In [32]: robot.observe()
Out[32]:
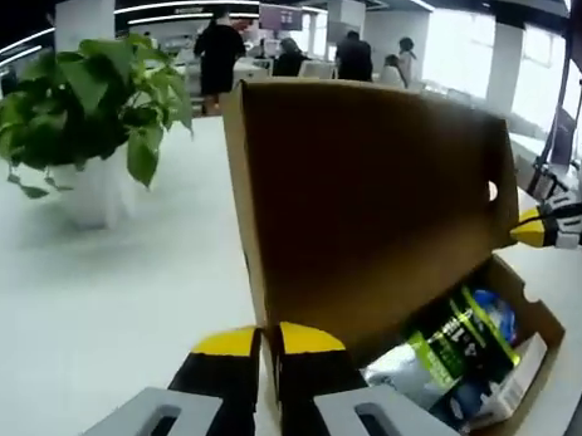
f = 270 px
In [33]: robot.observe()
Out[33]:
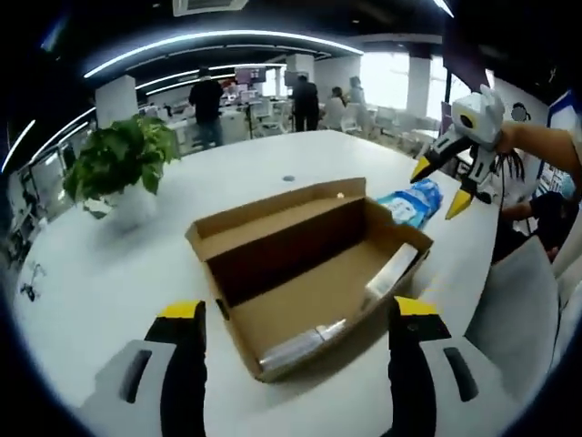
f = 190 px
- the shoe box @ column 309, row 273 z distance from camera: 30.6 cm
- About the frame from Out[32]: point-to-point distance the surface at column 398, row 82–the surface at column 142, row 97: 321.0 cm
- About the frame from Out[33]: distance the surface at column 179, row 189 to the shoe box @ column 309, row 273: 52.0 cm
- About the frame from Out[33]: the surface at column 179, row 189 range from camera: 55.4 cm
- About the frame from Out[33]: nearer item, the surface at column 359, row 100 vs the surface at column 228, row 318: The surface at column 228, row 318
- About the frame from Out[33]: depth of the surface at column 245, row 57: 448.7 cm
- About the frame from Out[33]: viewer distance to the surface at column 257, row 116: 454.4 cm
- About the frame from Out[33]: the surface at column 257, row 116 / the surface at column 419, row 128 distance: 411.7 cm
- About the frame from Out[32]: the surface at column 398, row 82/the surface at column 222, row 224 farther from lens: The surface at column 398, row 82
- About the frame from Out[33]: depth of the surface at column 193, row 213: 44.5 cm
